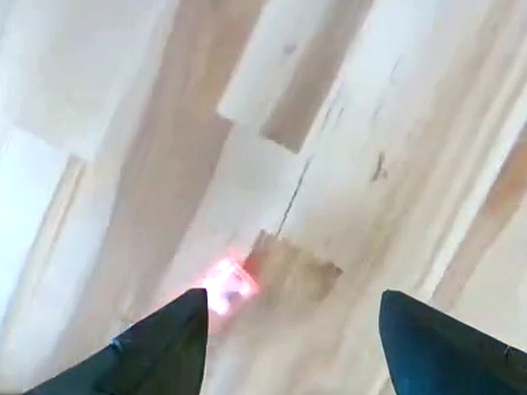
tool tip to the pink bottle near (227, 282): 4.8 inches
